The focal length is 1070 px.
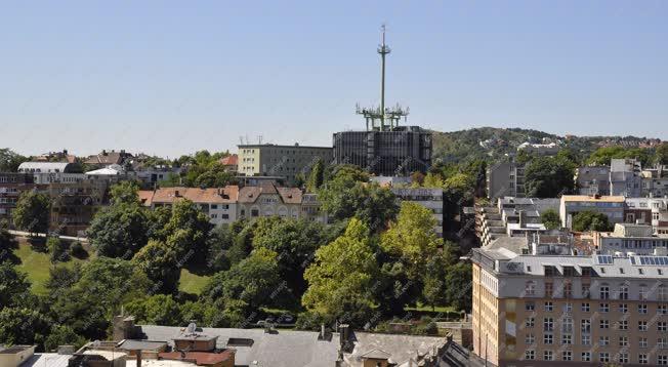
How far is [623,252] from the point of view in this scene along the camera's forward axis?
207 ft

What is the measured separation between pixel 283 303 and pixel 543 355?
788 inches

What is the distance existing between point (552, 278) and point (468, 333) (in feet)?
30.5

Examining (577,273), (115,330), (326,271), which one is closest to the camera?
(115,330)

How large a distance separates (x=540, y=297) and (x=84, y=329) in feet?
81.5

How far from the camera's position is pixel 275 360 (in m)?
45.6

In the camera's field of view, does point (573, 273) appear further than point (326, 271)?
No

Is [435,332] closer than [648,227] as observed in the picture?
Yes

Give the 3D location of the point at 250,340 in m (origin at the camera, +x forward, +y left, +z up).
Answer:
(47.69, 3.74, -7.04)

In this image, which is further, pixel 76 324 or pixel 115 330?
pixel 76 324

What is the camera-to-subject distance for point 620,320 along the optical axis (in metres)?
56.5

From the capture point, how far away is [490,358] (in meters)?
58.2

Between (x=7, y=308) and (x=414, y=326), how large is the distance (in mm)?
23474

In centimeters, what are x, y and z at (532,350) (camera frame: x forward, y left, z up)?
(5666, -1054, -885)

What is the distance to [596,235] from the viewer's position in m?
73.0

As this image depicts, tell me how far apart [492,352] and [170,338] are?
19.3m

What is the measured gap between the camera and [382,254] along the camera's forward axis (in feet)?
246

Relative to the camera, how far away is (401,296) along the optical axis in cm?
6994

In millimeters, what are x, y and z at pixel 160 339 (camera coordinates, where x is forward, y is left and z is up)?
(46906, 7642, -6876)

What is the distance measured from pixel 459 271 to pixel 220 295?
15760mm

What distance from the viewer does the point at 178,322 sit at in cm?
5962

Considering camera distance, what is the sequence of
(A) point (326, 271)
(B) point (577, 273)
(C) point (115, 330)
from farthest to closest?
(A) point (326, 271) → (B) point (577, 273) → (C) point (115, 330)

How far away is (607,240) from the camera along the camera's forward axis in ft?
231
